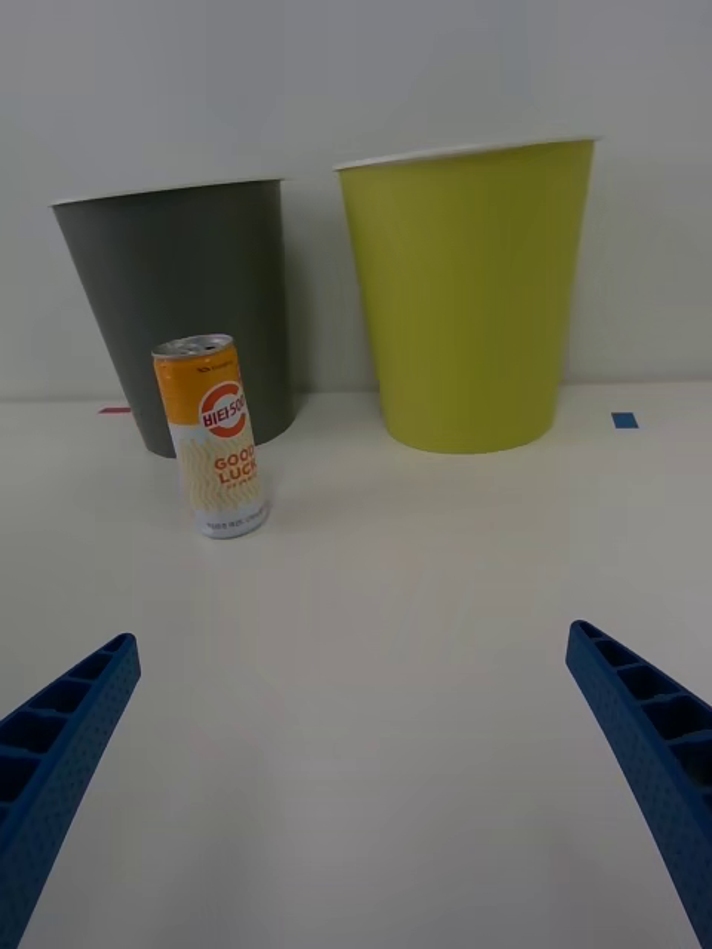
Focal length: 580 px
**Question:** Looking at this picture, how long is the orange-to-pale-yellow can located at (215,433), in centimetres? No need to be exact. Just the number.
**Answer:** 14

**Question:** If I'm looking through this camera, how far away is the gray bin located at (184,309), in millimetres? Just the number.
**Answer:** 485

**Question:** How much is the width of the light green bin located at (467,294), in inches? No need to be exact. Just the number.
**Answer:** 7

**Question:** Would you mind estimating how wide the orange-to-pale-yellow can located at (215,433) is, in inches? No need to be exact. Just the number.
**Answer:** 2

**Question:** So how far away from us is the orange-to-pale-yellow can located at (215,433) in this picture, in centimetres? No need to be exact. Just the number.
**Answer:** 37

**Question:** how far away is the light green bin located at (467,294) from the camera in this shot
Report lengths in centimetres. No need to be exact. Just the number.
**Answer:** 43

